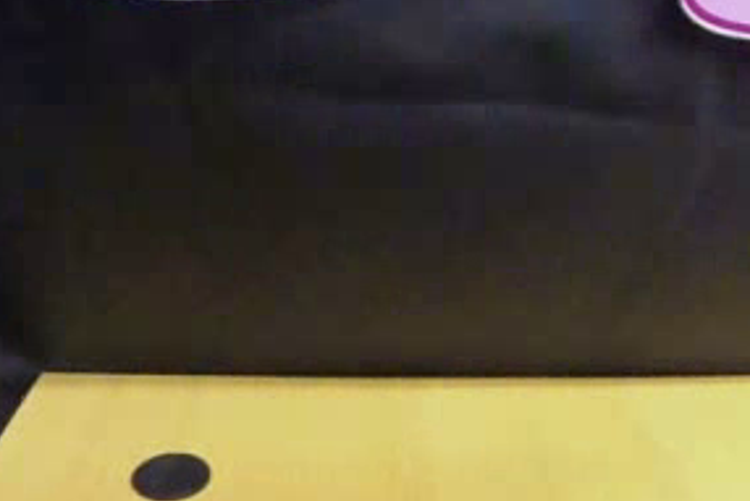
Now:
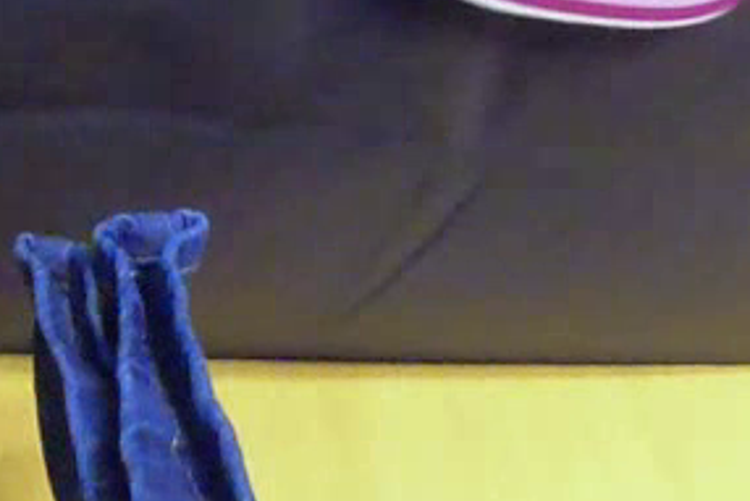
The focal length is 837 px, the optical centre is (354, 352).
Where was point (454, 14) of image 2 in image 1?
[700, 41]
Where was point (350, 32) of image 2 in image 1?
[647, 53]
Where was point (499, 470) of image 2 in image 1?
out of view
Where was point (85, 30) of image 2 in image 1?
[508, 49]
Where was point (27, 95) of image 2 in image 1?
[466, 92]
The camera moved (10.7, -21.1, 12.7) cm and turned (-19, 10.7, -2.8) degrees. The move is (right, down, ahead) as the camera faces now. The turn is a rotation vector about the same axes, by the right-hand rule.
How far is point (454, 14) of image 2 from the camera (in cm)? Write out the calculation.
In image 1: (700, 41)
Lens distortion: too large to triangulate
Depth by eye ~ 24.6 cm
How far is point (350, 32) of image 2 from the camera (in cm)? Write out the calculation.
In image 1: (647, 53)
Lens distortion: too large to triangulate
Depth by eye ~ 25.0 cm
